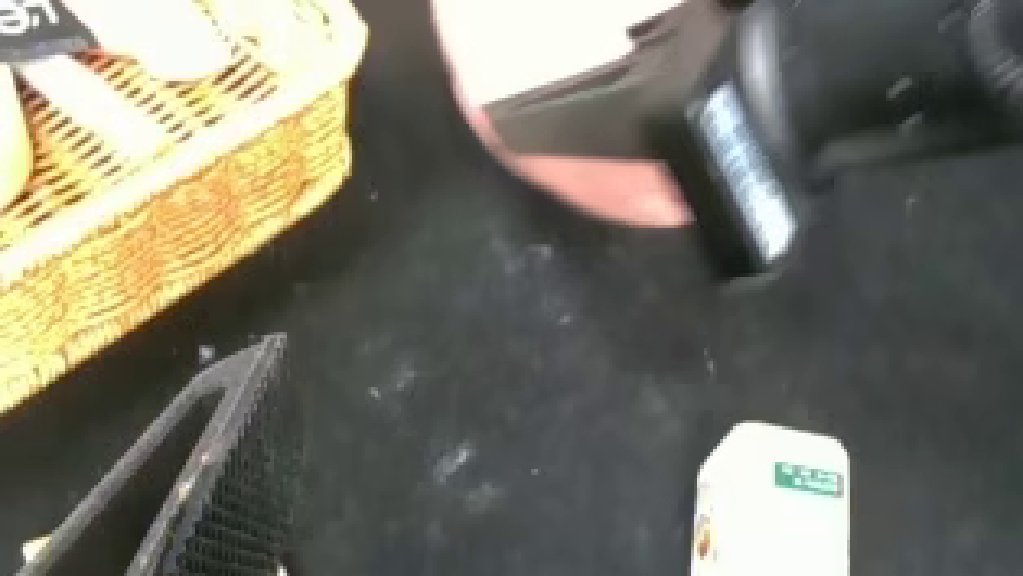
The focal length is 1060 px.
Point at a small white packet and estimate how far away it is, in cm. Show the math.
Position in the image: (770, 567)
Edge pixels: (692, 562), (848, 562)
Size in the image = 848 - 692 = 156 px
True size ~ 5.0 cm
Depth = focal length * true size / size in the image = 1060 * 5.0 / 156 = 34.0 cm
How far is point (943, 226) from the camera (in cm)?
45.8
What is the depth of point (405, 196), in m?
0.396
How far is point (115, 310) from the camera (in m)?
0.333
